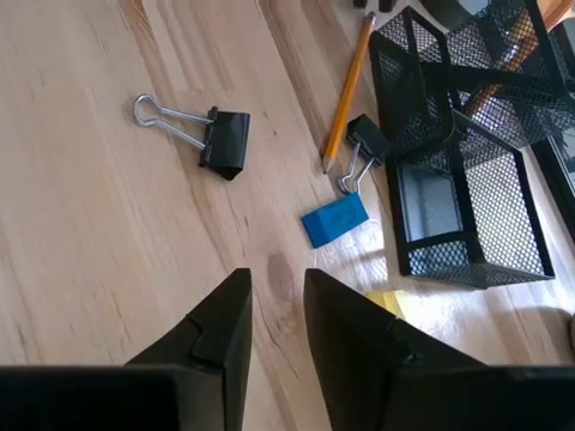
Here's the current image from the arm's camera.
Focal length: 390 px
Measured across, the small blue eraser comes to 0.7 inches.
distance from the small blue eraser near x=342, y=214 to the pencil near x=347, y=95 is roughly 3.8 inches
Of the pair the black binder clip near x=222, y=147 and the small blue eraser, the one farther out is the small blue eraser.
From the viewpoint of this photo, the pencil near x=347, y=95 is 10.8 inches away.
